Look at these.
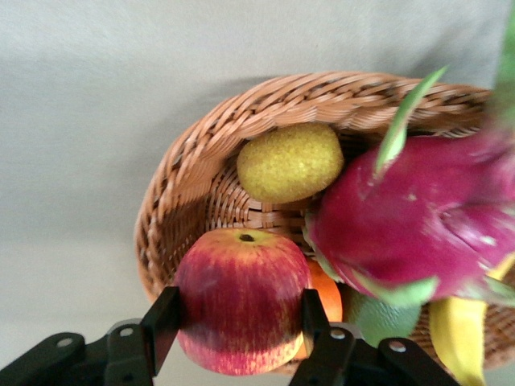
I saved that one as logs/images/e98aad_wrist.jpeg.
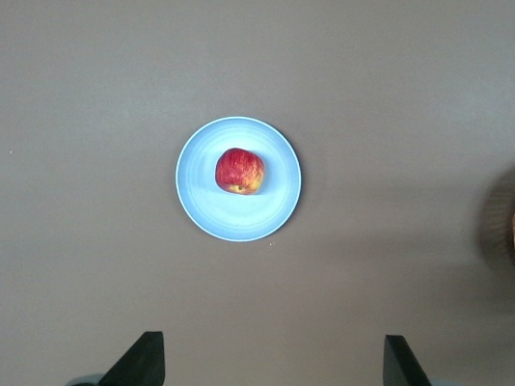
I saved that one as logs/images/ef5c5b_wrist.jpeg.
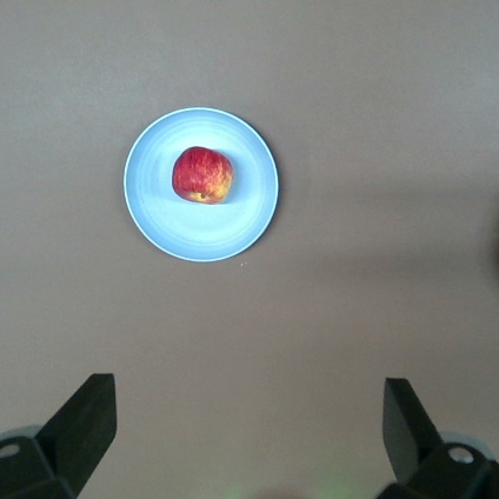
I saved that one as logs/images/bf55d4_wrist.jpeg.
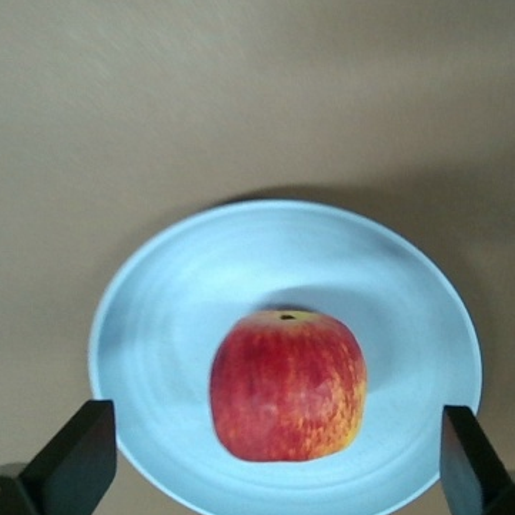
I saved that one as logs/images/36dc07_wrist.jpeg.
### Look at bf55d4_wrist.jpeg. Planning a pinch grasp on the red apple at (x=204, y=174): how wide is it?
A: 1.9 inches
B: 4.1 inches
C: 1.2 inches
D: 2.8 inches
D

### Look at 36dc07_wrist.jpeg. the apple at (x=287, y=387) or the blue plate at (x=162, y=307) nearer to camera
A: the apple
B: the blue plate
A

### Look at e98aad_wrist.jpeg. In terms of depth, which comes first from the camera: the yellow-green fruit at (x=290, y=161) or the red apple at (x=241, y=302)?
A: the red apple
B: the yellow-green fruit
A

